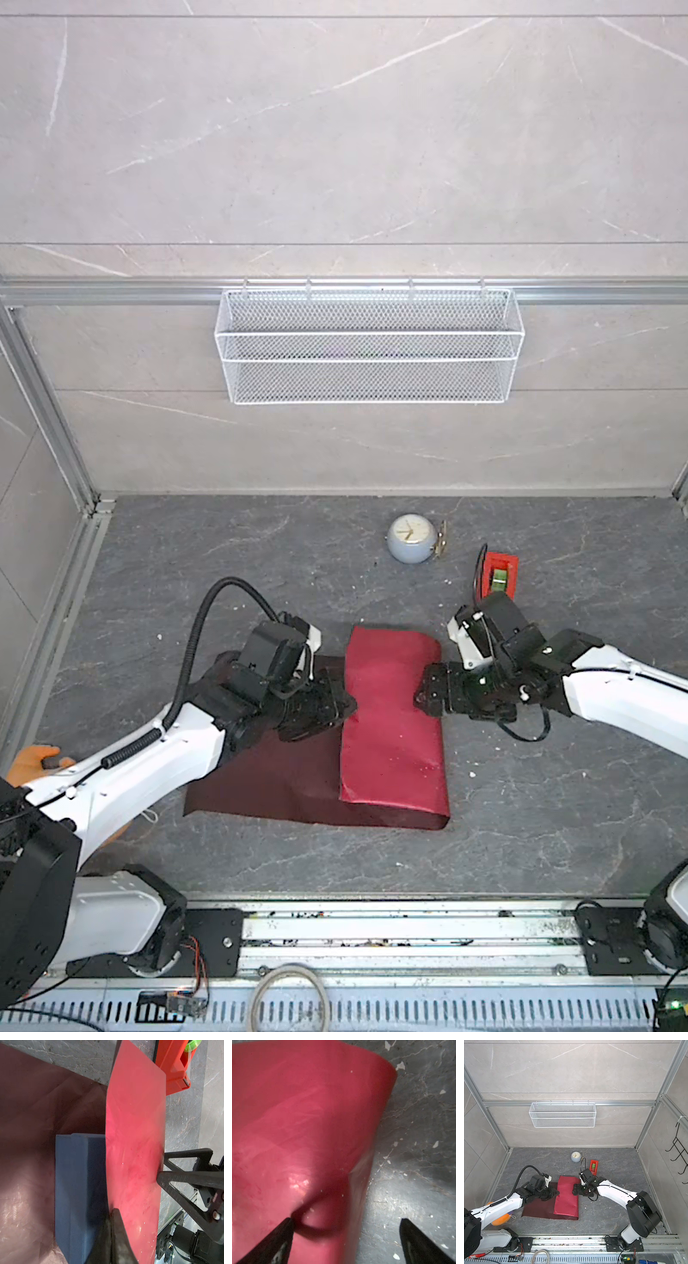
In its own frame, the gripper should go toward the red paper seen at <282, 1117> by 2 inches left and 3 inches up.
